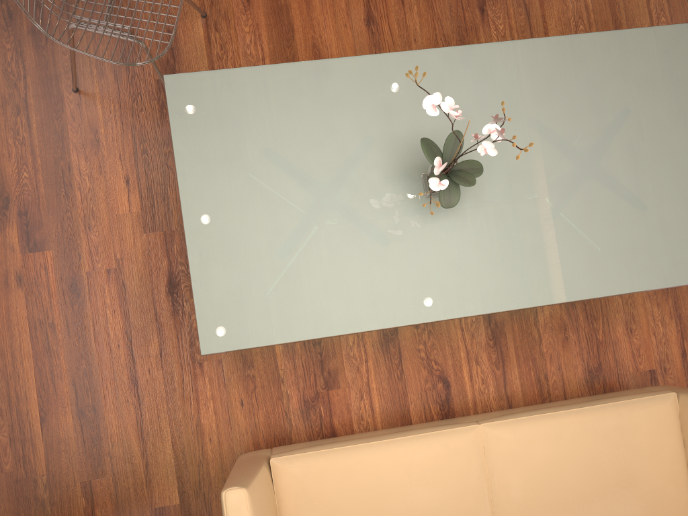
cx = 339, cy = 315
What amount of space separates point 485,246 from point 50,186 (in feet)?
5.80

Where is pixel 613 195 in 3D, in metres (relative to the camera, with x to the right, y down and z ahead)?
(0.96, -0.42, 2.07)

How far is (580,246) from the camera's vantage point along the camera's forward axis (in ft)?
6.71

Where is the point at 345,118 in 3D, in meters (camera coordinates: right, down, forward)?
(0.02, -0.66, 2.00)

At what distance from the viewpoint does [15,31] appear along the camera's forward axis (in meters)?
2.48

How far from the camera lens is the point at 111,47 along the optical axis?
2.51 m

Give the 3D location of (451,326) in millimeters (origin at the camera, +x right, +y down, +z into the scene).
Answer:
(484, 49, 2559)

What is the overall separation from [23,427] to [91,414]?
269mm

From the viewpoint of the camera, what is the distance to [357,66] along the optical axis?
202cm

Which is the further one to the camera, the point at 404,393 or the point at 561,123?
the point at 404,393

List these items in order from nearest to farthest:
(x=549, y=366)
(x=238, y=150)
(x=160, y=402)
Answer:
(x=238, y=150) < (x=160, y=402) < (x=549, y=366)

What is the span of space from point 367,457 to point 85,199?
155cm

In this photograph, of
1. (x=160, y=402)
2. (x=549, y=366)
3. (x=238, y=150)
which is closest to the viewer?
(x=238, y=150)

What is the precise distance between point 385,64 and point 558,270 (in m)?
0.92

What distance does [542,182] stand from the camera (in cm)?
205

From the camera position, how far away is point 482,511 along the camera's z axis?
6.92 ft

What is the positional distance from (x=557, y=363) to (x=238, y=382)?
4.53ft

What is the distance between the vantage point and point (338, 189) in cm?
198

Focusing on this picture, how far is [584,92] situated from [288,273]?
122 cm

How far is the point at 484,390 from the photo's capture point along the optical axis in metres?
2.55

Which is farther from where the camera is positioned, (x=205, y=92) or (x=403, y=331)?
(x=403, y=331)

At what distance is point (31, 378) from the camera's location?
7.84 feet

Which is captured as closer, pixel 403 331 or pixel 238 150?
pixel 238 150
